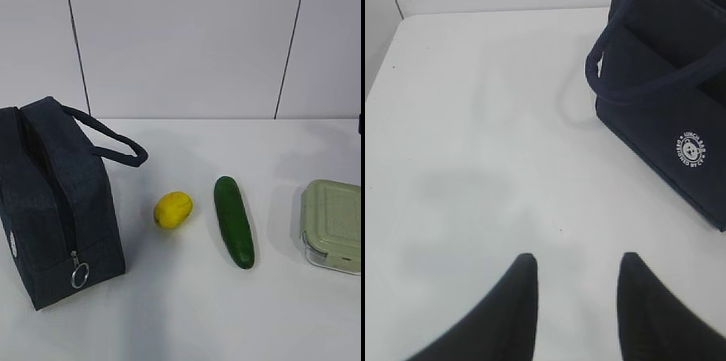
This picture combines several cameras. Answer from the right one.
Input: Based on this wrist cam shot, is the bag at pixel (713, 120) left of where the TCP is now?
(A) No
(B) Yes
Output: (A) No
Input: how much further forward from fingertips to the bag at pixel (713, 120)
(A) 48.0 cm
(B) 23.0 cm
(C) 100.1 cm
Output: (B) 23.0 cm
